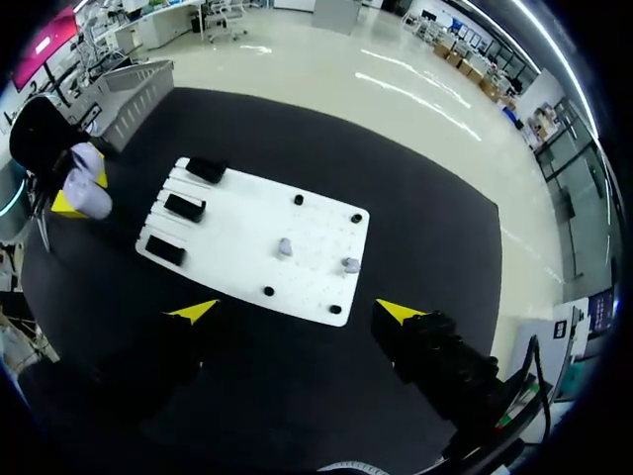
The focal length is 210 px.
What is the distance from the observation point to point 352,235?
0.887ft

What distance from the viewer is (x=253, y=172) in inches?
11.17

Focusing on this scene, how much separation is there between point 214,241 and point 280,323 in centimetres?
12.6

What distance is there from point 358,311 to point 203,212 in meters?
0.23

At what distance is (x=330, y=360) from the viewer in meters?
0.22

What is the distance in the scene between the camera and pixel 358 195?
0.30 metres

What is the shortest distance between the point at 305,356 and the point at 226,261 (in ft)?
0.49

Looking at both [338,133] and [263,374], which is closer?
[263,374]

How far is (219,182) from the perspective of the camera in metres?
0.27

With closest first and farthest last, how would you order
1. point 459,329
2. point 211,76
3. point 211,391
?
point 211,391 < point 459,329 < point 211,76

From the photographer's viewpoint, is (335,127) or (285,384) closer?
(285,384)

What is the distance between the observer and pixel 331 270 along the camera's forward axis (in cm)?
25.2

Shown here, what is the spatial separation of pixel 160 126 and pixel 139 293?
0.992ft

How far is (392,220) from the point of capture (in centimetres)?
29.1

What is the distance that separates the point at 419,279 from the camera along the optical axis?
10.52 inches

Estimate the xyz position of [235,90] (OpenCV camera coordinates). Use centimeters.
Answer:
(-14.1, -29.0, 34.3)

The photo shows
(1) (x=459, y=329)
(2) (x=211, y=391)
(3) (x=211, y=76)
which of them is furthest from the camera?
(3) (x=211, y=76)

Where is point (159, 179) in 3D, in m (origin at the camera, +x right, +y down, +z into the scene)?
(-0.224, -0.080, 0.260)

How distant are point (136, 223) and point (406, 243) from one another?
1.304ft

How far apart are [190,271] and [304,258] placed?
0.466ft

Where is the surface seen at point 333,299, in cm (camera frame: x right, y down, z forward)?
(3.5, 8.2, 24.1)

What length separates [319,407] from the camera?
197 millimetres

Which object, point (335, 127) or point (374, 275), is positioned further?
point (335, 127)
